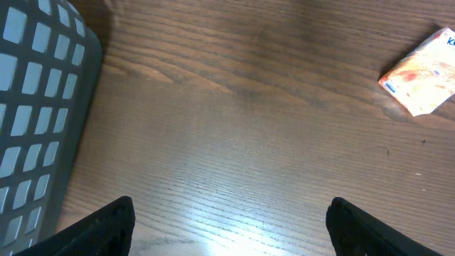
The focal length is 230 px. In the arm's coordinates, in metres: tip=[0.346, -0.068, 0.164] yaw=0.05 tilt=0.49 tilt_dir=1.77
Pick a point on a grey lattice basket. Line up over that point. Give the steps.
Grey lattice basket: at (50, 45)
Going straight down, the gripper lands at: (240, 161)
Error right in the picture ≈ -0.163 m
Error up in the picture ≈ 0.107 m
Picture right, in the arm's axes = (cos(yaw), sin(yaw)) = (cos(0.05), sin(0.05)) = (0.999, 0.050)
Picture up, in the arm's axes = (-sin(yaw), cos(yaw)) = (-0.050, 0.999)
Move = error right · picture right + error up · picture up = -0.163 · (0.999, 0.050) + 0.107 · (-0.050, 0.999) = (-0.168, 0.099) m
Target = tip + move = (0.346, -0.068) + (-0.168, 0.099) = (0.178, 0.031) m
Length of the move = √((-0.168)² + 0.099²) = 0.195 m
Already lined up (within 0.02 m)? 0.195 ≥ 0.02, so no
